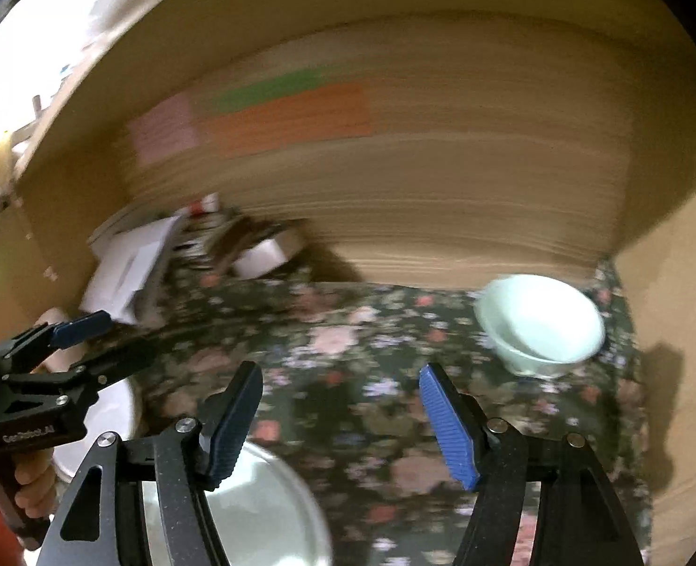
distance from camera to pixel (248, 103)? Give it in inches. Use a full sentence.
Along the camera's viewing axis, pixel (248, 103) is 11.4 in out.
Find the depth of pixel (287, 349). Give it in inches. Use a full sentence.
The distance from the camera to pixel (287, 349) is 12.8 in.
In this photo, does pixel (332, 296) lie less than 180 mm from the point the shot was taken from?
no
